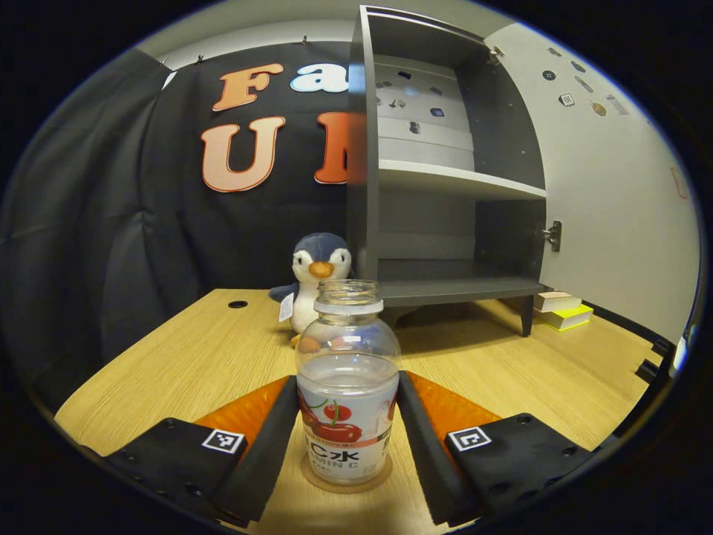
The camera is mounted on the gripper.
From the viewpoint of this photo, the desk @ [191, 357] is 32 centimeters away.
Looking through the camera, the point at [439, 402] is about 10 centimeters away.
Measured in 3D, the distance from the desk @ [191, 357] to the point at [502, 337] is 61 centimeters.
Of the pair the point at [434, 162] and the point at [516, 241], the one farther out is the point at [434, 162].
